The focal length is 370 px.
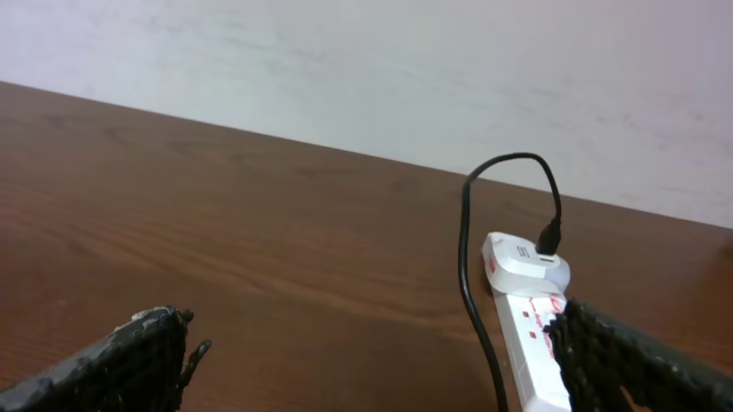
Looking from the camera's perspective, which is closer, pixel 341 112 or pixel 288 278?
pixel 288 278

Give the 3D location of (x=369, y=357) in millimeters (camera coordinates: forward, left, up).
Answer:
(286, -5, -119)

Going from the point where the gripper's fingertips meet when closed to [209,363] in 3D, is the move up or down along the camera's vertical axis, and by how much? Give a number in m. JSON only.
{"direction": "down", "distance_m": 0.080}

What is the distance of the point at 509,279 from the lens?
0.333m

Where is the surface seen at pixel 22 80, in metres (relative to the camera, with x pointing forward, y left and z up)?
(0.649, 0.600, 0.218)

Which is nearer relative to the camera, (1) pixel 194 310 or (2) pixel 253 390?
(2) pixel 253 390

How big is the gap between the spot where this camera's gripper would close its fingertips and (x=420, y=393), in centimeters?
20.4

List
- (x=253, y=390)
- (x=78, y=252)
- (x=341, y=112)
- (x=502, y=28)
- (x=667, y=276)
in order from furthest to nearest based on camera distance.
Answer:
(x=341, y=112), (x=502, y=28), (x=667, y=276), (x=78, y=252), (x=253, y=390)

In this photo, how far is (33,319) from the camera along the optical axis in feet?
0.912

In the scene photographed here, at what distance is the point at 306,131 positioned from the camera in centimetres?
62.5

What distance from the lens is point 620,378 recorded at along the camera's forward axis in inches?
2.66

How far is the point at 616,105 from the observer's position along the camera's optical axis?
1.772ft

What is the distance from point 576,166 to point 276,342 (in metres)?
0.539

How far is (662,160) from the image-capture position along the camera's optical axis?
570 mm

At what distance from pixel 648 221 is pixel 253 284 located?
0.561 metres

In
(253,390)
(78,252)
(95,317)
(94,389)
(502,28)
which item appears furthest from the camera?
(502,28)

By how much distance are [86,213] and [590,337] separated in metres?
0.467

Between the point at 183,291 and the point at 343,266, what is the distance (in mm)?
146

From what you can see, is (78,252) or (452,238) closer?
(78,252)

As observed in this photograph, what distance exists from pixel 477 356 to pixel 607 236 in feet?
1.019

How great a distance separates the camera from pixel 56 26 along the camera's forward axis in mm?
593

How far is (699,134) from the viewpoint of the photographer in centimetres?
54.4

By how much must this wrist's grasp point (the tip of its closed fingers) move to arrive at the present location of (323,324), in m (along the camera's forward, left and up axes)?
(0.214, 0.033, -0.065)

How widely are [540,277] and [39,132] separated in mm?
691

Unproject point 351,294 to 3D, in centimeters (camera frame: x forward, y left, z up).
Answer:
(34.1, 1.1, -8.3)

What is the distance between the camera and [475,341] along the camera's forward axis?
1.025ft

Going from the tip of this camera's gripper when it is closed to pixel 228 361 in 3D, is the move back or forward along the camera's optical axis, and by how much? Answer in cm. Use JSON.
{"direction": "forward", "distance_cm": 17.4}
